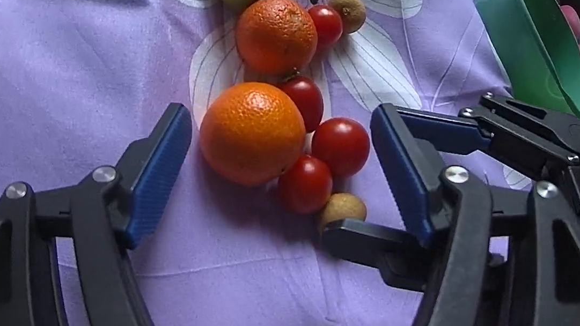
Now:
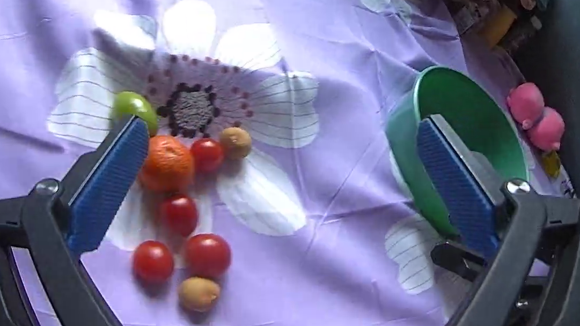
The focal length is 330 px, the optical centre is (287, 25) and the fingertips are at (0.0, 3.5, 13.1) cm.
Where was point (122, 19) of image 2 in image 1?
out of view
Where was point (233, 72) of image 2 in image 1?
out of view
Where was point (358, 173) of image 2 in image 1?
[463, 52]
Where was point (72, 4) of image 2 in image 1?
out of view
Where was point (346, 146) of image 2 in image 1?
[449, 23]
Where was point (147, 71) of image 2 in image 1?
out of view
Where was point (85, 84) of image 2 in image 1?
out of view
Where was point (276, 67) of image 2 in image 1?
out of view
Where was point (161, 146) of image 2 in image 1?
[278, 8]
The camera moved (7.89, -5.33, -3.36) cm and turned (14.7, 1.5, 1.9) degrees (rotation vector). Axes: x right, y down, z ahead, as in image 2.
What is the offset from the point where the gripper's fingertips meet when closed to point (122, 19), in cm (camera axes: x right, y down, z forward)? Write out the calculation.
In image 1: out of view, so can't triangulate
Estimated depth: about 27.2 cm
Right of the camera: about -15.0 cm
Down from the camera: about -0.5 cm
From the fingertips = (right, down, depth) - fingertips = (-15.0, -0.5, 27.2) - (0.0, 3.5, 13.1) = (-15.0, -4.0, 14.1) cm
Between the fingers? no
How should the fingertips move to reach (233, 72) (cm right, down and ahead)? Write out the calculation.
In image 1: out of view, so can't triangulate
Estimated depth: about 28.5 cm
Right of the camera = (x - centre x) * depth / focal length = (233 - 287) * 28.5 / 330 = -4.7 cm
Down from the camera = (y - centre y) * depth / focal length = (72 - 25) * 28.5 / 330 = 4.1 cm
From the fingertips = (right, down, depth) - fingertips = (-4.7, 4.1, 28.5) - (0.0, 3.5, 13.1) = (-4.7, 0.6, 15.4) cm
Between the fingers? no
